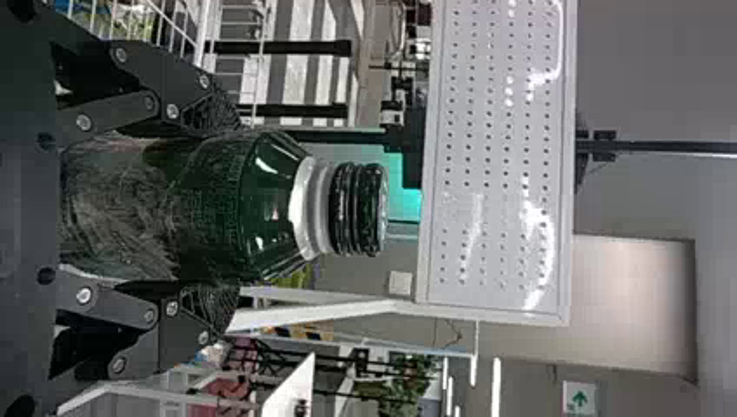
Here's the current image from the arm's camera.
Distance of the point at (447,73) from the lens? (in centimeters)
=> Its depth is about 51.1 cm.
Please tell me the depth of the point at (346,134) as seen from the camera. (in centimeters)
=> About 145.9 cm.
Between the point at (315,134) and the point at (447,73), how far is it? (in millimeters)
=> About 1020 mm apart.
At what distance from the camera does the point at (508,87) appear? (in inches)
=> 19.8 in or so.
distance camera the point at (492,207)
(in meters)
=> Its depth is about 0.485 m.
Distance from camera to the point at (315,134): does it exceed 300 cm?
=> No.
